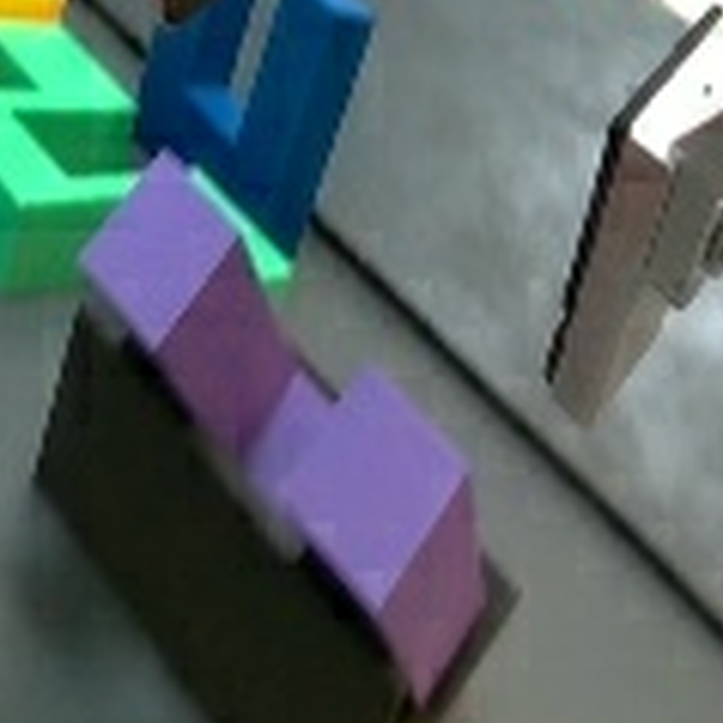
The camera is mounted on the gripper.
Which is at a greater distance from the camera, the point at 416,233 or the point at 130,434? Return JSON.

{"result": "point at 416,233"}

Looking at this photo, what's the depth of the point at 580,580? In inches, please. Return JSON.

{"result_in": 15.4}

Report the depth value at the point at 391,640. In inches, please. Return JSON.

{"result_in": 8.5}

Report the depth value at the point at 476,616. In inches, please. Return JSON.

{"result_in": 11.1}

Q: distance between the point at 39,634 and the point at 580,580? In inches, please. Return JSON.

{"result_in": 8.9}

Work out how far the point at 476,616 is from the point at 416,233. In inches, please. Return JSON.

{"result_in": 9.1}

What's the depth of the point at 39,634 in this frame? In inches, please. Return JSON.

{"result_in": 9.7}

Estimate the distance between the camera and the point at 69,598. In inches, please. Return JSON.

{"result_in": 10.1}

